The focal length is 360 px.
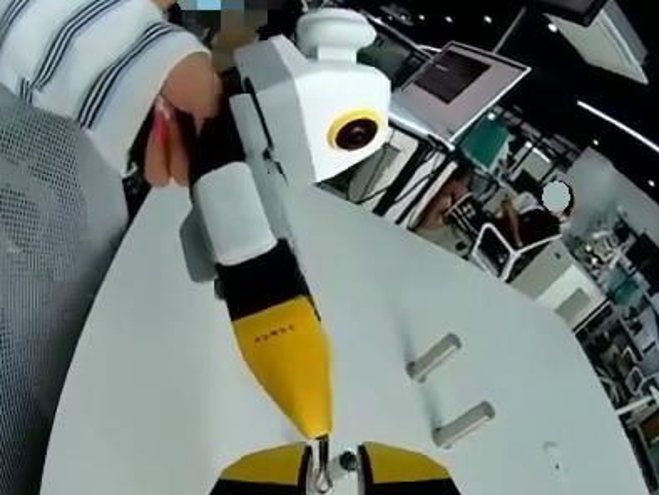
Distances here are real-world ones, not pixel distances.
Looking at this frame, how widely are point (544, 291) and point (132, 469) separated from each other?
358.3 cm

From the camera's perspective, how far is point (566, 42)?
3.074m

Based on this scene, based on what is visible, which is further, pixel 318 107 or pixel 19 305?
pixel 19 305

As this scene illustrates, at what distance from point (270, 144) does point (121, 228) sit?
223mm

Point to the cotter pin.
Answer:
[328, 467]

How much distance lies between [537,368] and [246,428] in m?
0.575

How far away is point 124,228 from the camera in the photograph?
30.4 centimetres

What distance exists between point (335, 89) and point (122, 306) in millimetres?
217

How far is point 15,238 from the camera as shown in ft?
0.538

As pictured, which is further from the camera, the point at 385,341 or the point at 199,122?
the point at 385,341

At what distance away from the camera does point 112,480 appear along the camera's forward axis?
14.0 cm

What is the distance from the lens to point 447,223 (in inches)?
91.19

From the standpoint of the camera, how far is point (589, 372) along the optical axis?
765 mm

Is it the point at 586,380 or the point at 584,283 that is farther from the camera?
the point at 584,283

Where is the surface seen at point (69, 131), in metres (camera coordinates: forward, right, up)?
(0.200, -0.189, 0.093)

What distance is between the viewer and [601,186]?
4466 mm

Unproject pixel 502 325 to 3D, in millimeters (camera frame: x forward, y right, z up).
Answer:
(603, 329, -139)

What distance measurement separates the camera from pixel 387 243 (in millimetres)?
580
